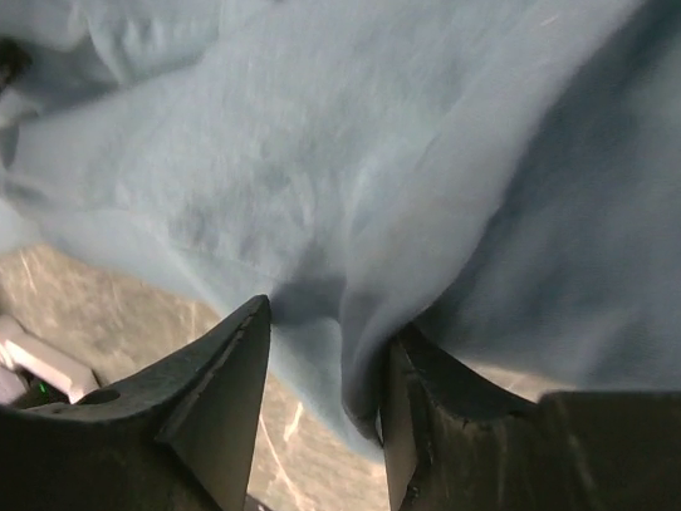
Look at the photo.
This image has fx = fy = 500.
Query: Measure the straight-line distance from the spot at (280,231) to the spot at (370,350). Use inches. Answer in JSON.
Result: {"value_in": 2.0}
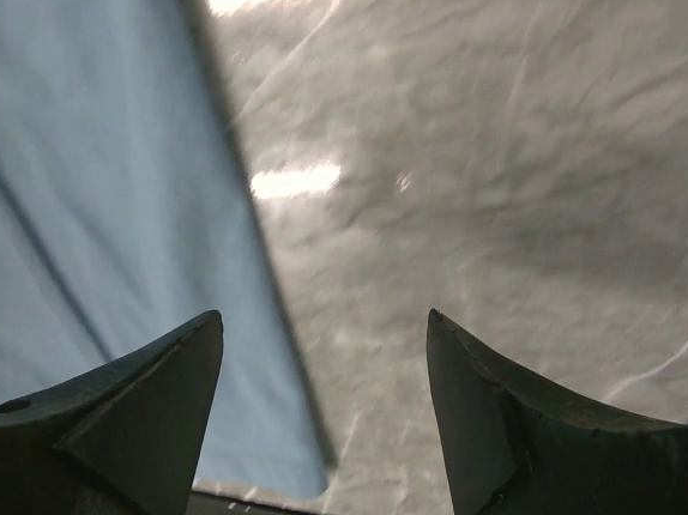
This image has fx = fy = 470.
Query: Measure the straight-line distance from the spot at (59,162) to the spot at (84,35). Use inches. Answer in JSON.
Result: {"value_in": 2.4}
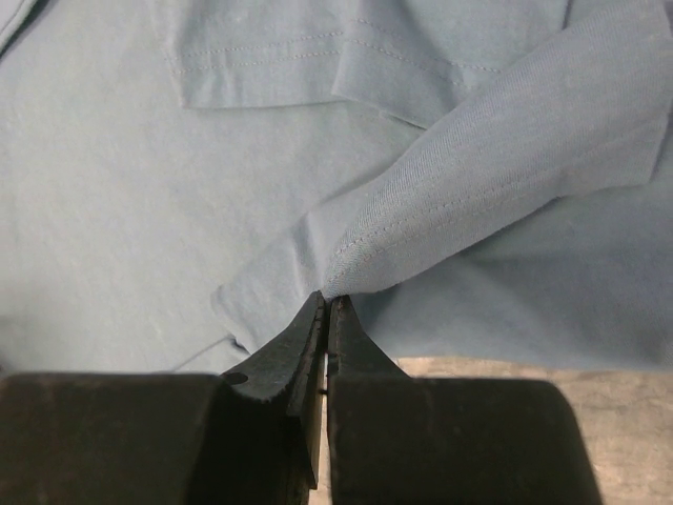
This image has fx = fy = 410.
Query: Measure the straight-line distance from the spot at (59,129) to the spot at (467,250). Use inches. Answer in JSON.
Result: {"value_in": 10.4}
